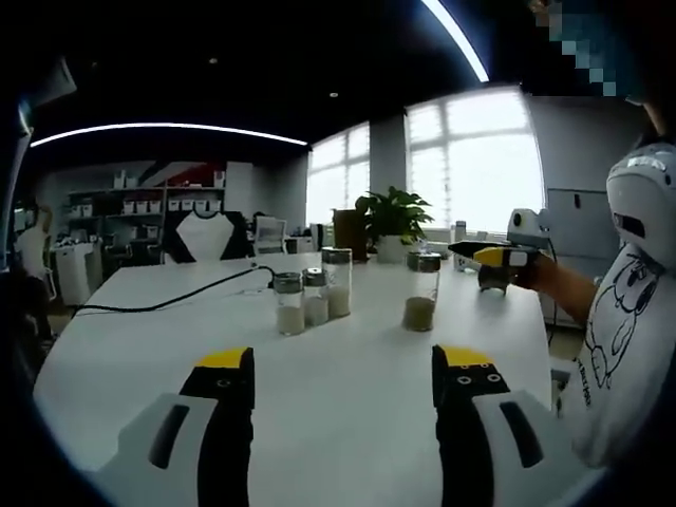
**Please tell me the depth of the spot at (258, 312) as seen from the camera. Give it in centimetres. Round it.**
39 cm

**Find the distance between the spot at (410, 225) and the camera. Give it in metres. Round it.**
1.04 m

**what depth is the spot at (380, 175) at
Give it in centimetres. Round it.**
308 cm

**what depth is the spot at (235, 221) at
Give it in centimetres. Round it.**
111 cm

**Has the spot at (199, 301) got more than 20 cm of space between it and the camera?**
yes

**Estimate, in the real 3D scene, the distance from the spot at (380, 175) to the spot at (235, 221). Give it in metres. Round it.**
2.46 m

